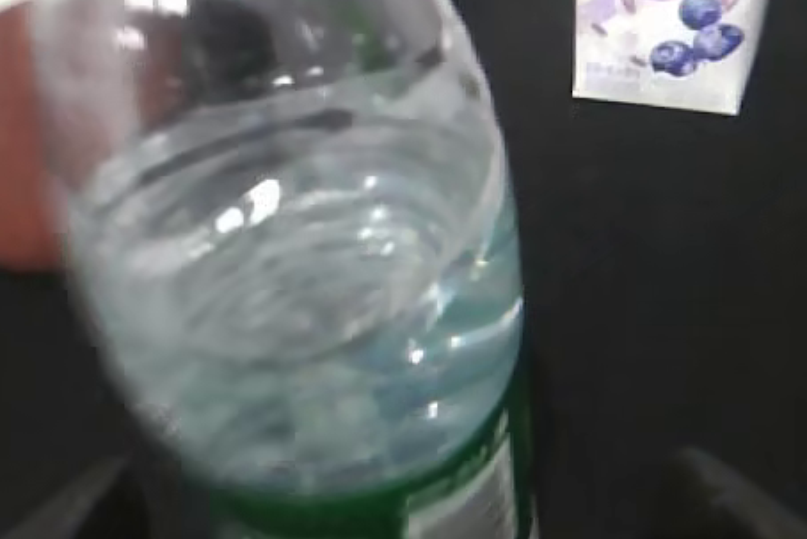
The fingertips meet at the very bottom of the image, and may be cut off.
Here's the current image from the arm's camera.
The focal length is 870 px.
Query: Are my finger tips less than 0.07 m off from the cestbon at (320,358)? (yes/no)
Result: yes
